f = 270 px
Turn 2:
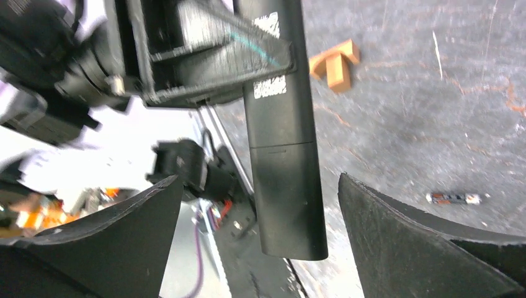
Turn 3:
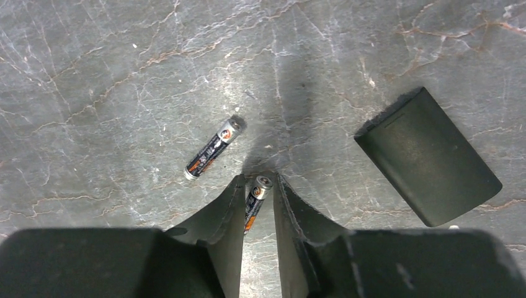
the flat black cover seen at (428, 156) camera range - 12.7 cm
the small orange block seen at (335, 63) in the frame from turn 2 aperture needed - 7.1 cm
